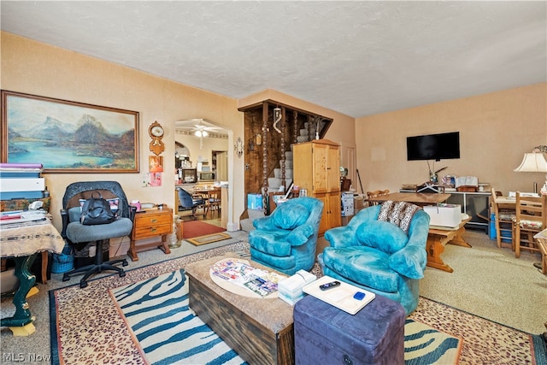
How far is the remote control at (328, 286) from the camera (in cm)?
143.8
